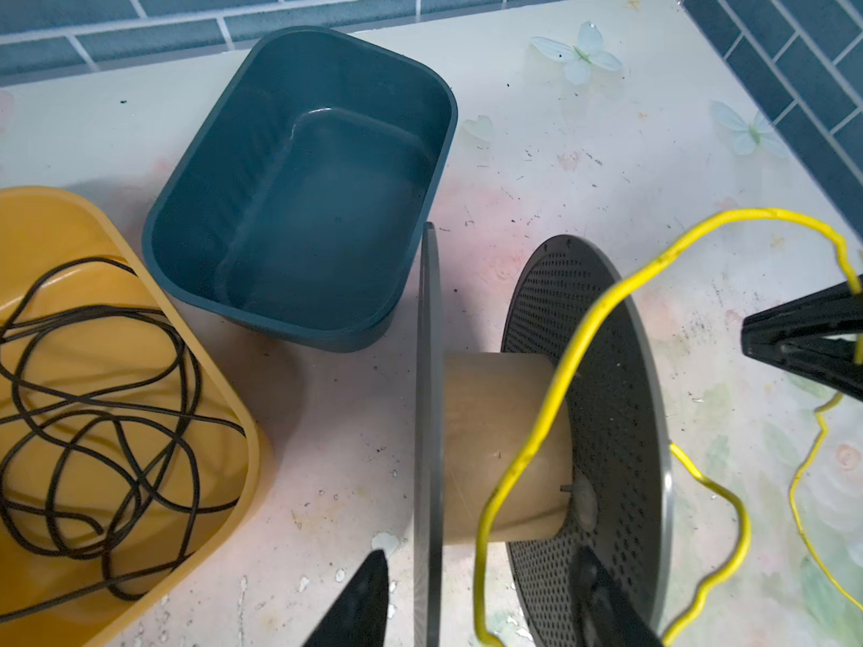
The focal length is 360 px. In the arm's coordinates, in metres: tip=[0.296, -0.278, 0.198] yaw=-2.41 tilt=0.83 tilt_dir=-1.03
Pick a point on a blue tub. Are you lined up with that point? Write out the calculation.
Blue tub: pixel (287, 217)
Where the gripper would land, going straight down: (421, 518)
Offset right in the picture: about -0.127 m
Offset up in the picture: about 0.227 m
Picture right, in the arm's axes = (cos(yaw), sin(yaw)) = (cos(-2.41), sin(-2.41)) = (-0.744, -0.668)
Picture up, in the arm's axes = (-sin(yaw), cos(yaw)) = (0.668, -0.744)
Move = offset right * picture right + offset up * picture up = -0.127 * (-0.744, -0.668) + 0.227 * (0.668, -0.744) = (0.246, -0.084) m
Target = tip + move = (0.296, -0.278) + (0.246, -0.084) = (0.542, -0.362) m
Distance to move = sqrt(0.246^2 + (-0.084)^2) = 0.260 m
Lined up (within 0.02 m)? 0.260 >= 0.02, so no
